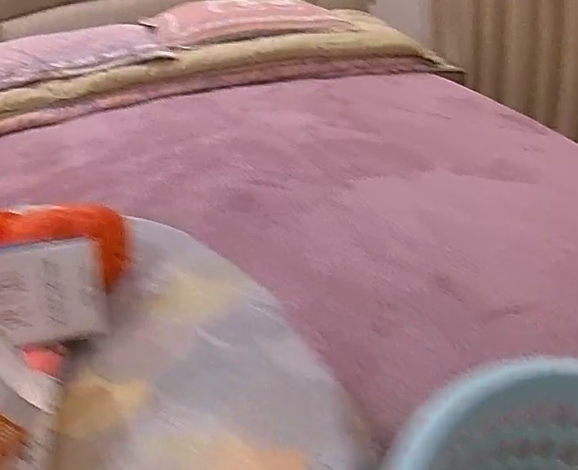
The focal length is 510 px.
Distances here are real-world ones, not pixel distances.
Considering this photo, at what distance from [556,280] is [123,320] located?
25.03 inches

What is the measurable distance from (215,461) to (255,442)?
21mm

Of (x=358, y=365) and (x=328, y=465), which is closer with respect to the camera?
(x=328, y=465)

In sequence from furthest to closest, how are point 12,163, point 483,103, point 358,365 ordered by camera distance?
point 483,103 → point 12,163 → point 358,365

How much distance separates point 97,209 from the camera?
0.321 metres

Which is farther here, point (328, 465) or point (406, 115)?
point (406, 115)

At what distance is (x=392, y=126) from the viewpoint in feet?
4.103

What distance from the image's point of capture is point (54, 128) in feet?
4.543

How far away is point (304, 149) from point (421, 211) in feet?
1.107

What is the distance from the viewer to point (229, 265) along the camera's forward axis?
0.347 metres

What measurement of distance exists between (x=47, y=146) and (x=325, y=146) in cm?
70.1

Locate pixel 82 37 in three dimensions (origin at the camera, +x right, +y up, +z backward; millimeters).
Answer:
(-634, 700, -1556)

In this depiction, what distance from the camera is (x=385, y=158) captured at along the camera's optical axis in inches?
41.59

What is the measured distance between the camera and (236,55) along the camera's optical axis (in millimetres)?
1608

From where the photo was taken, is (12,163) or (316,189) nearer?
(316,189)

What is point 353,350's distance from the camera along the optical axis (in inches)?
21.91

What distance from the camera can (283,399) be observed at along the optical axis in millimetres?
249

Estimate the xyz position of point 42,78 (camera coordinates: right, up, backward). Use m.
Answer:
(-0.729, 0.533, -1.450)

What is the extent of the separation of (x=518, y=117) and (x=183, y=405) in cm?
148.1

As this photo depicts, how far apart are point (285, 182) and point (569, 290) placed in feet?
1.703

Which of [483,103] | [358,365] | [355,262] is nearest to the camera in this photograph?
[358,365]

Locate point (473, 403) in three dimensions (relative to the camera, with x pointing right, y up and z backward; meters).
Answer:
(0.110, -0.088, -0.272)

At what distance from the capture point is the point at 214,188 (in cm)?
92.1
